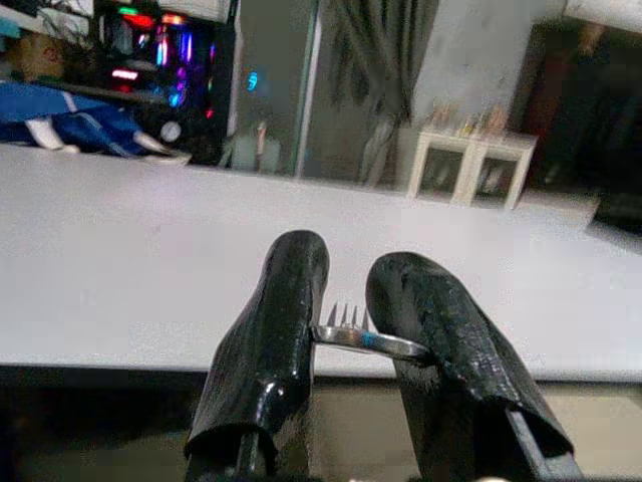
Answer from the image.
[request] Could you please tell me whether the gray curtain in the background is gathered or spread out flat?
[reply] Gathered together
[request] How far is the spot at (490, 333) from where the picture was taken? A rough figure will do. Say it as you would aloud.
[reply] three inches
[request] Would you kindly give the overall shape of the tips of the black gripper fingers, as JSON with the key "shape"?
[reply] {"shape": "rounded"}
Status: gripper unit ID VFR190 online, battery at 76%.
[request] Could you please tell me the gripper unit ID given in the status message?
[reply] The gripper unit ID is VFR190.
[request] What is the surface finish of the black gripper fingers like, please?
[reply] Smooth and glossy
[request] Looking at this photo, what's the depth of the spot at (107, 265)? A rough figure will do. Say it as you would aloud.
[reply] fifteen inches
